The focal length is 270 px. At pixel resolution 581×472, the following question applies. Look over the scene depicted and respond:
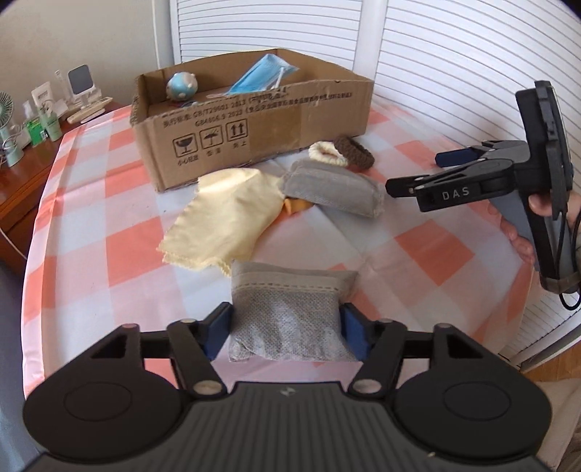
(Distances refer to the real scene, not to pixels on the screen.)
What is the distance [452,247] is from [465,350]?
0.160 m

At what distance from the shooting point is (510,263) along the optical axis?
0.634 ft

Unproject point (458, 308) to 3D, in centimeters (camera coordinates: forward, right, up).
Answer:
(16.6, 12.5, -4.9)

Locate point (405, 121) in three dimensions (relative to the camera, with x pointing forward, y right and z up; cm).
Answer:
(35.8, 18.1, 18.5)

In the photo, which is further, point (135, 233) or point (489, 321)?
point (135, 233)

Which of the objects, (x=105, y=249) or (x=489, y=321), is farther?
(x=105, y=249)

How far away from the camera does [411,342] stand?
0.270 feet

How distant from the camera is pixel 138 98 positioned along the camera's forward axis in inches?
9.08

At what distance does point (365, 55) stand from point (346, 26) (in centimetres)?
9.6

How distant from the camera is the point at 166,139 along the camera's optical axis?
7.68 inches

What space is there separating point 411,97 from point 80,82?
30.52 inches

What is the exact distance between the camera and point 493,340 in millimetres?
148

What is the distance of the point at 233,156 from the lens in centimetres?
24.2

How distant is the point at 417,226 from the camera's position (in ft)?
0.713

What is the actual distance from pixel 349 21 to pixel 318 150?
1.362 feet

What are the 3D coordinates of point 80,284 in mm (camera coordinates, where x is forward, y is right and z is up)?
(166, -164, -33)

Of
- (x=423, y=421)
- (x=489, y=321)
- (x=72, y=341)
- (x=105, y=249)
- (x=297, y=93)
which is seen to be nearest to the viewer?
(x=423, y=421)

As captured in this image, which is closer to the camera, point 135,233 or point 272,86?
point 135,233

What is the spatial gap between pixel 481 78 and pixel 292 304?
1.634ft

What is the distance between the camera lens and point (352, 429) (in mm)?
44

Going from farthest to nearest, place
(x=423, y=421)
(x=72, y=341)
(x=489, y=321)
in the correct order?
(x=489, y=321) > (x=72, y=341) > (x=423, y=421)

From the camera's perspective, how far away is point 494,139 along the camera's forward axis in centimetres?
36.9

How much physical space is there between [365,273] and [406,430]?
0.482 ft
